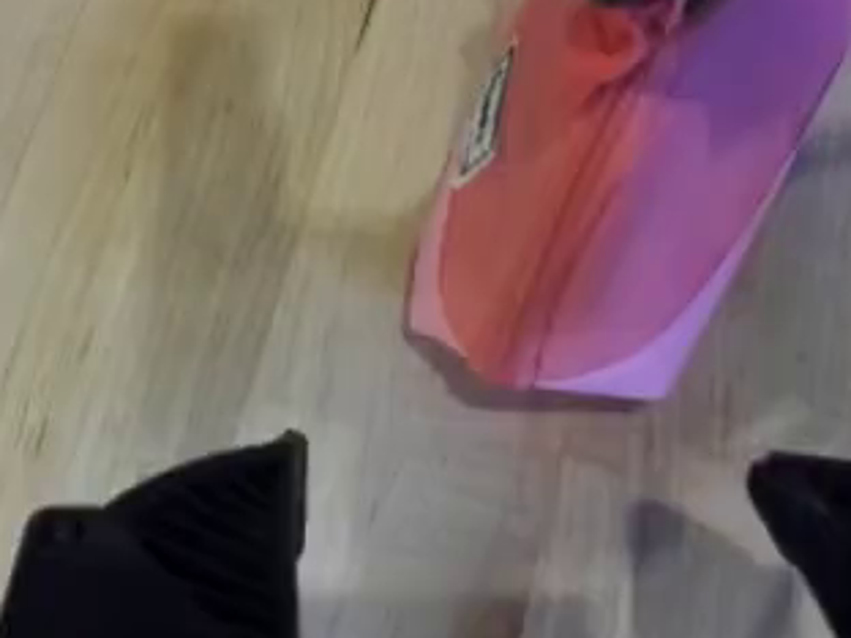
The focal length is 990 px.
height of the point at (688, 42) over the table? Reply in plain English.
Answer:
Its height is 9.7 cm.
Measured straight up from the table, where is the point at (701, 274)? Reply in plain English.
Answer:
It's 5.0 cm up.
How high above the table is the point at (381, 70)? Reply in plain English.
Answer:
Its height is 0.0 cm.
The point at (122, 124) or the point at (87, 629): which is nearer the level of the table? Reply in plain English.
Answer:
The point at (122, 124) is lower.
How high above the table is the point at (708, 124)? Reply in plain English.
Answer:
It's 8.2 cm up.
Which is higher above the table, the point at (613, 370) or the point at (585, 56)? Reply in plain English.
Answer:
The point at (585, 56) is higher.
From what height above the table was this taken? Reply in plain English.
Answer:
It's 27.8 cm up.
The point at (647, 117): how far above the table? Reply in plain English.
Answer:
Its height is 9.0 cm.
